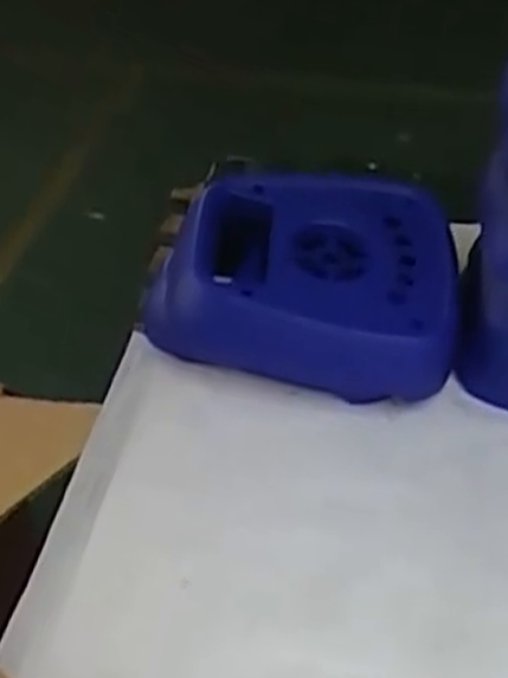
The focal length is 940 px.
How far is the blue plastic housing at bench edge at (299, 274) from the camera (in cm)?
59.0
